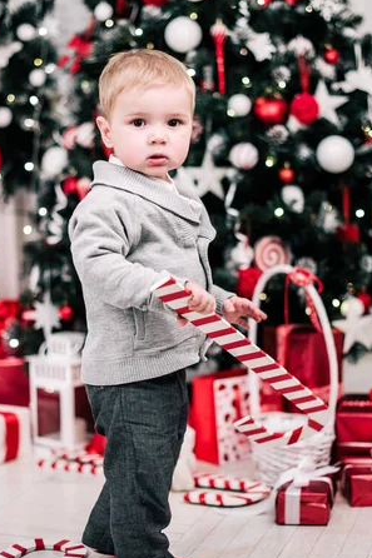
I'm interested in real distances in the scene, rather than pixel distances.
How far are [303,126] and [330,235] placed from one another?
0.36 meters

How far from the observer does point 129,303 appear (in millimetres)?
1714

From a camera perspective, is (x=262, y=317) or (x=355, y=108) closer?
(x=262, y=317)

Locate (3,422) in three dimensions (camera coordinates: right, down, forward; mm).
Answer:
(-564, 442, 2912)

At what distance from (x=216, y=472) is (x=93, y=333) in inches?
41.8

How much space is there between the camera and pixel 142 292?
5.54 ft

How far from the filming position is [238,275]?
2.93 meters

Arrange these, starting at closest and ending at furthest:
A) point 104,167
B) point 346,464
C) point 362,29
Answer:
point 104,167 → point 346,464 → point 362,29

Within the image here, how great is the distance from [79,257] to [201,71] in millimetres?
1435

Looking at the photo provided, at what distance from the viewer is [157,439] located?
6.11 ft

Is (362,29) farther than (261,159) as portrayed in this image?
Yes

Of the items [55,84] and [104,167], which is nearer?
[104,167]

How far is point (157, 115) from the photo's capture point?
183 centimetres

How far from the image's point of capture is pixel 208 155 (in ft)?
9.97

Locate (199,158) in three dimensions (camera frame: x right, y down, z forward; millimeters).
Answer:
(45, -391, 3041)

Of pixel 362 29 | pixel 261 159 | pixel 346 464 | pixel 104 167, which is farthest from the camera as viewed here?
pixel 362 29

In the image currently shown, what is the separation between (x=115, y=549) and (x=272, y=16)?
182cm

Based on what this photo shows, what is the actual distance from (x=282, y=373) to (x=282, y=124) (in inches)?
52.5

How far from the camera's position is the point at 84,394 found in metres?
3.11

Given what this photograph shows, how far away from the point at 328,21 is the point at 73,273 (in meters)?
1.18

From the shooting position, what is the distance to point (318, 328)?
2670 mm

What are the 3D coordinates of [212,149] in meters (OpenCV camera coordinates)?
(0.08, -0.42, 3.03)

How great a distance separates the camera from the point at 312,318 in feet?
8.65
